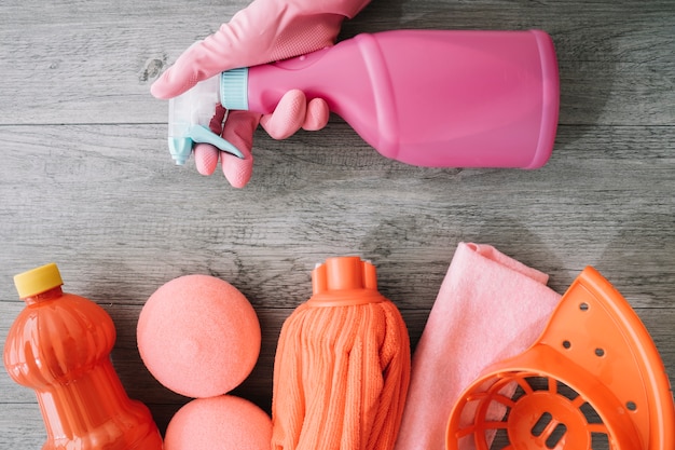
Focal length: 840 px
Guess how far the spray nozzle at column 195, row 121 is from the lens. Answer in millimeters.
roughly 598 mm
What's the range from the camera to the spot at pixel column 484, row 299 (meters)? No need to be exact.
roughly 0.61 m
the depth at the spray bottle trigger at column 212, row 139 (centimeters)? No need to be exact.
roughly 59 cm
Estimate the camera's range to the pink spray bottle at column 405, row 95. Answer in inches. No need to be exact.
roughly 23 in
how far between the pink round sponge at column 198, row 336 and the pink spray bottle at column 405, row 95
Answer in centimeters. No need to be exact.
roughly 22 cm
